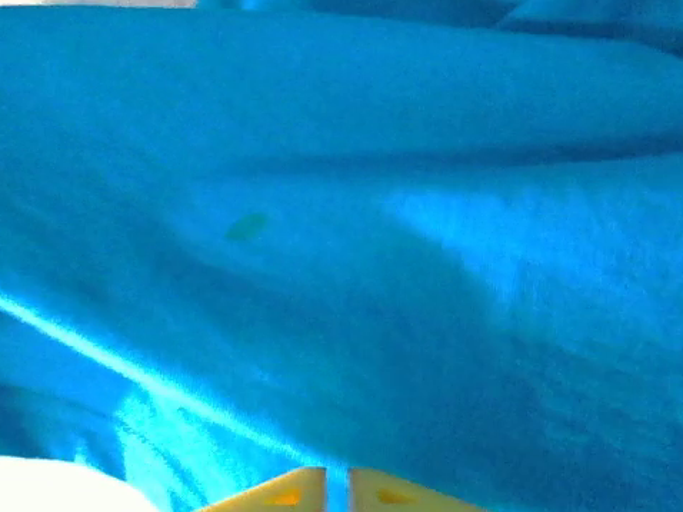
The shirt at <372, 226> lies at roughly twelve centimetres from the camera.
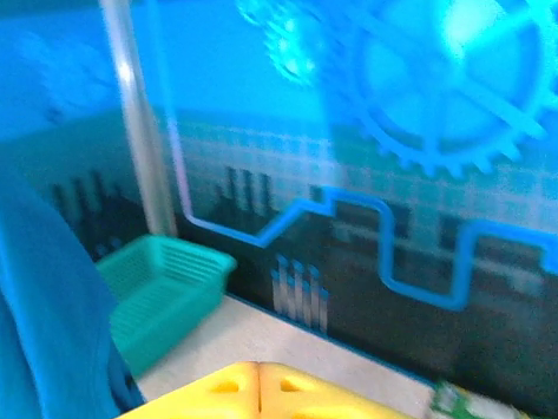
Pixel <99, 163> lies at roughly ninety-three centimetres from the camera.
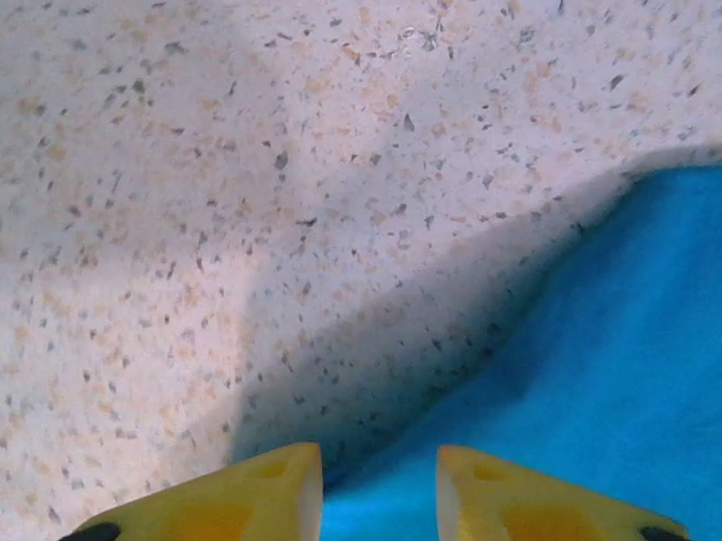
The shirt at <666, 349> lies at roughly fifteen centimetres from the camera.
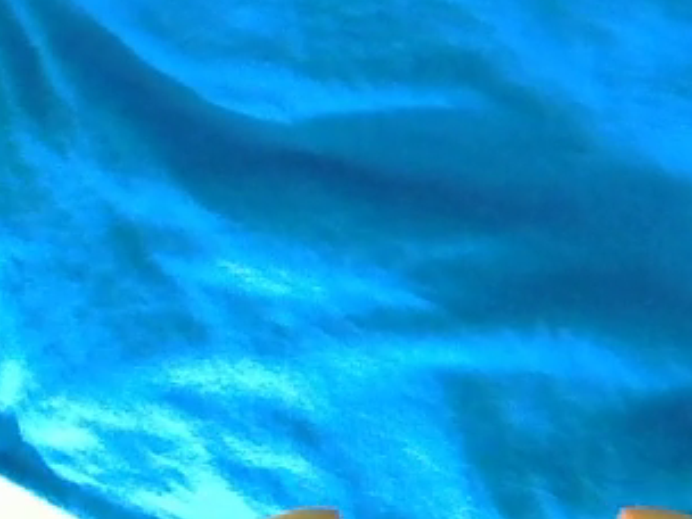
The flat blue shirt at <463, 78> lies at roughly fifteen centimetres from the camera.
